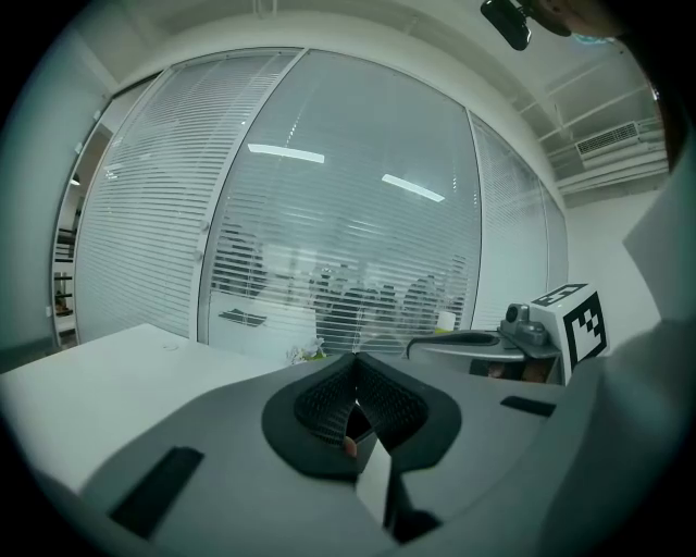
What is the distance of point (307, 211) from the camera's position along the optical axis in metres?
0.491

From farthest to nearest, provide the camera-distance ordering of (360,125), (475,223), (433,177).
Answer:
1. (475,223)
2. (433,177)
3. (360,125)

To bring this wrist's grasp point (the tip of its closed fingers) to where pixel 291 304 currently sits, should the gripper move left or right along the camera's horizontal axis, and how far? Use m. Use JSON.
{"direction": "left", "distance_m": 0.185}

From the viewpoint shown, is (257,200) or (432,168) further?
(432,168)

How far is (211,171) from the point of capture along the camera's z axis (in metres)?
0.404

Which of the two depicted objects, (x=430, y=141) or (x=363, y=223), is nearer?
(x=363, y=223)

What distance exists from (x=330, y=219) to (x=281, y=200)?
16.9 centimetres

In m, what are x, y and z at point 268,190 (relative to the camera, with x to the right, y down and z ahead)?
(-0.261, -0.274, 0.461)

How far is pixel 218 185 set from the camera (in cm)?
41.0

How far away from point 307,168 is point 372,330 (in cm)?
59.4

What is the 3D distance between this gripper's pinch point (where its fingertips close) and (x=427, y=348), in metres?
0.077

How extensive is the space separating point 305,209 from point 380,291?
36.1cm

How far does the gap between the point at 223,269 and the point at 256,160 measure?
0.380 m

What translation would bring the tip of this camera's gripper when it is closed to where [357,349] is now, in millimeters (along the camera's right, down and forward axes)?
(19, 197, 419)

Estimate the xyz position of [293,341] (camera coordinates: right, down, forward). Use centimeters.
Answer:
(-17.9, 20.7, 48.7)

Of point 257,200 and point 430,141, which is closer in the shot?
point 257,200

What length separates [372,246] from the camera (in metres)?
0.535

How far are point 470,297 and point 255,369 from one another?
2.811ft

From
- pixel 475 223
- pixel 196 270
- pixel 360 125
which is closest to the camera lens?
pixel 196 270

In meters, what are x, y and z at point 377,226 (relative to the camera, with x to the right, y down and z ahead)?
(0.097, -0.168, 0.538)

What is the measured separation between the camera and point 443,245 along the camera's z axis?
59.3 centimetres

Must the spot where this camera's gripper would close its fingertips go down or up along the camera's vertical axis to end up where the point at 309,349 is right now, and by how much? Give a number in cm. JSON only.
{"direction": "down", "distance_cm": 14.6}

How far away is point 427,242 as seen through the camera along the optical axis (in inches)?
22.75

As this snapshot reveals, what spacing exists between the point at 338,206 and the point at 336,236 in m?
0.103

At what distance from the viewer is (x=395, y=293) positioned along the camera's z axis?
0.553m

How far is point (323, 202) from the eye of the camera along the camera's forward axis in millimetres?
500

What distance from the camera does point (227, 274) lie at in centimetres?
44.0
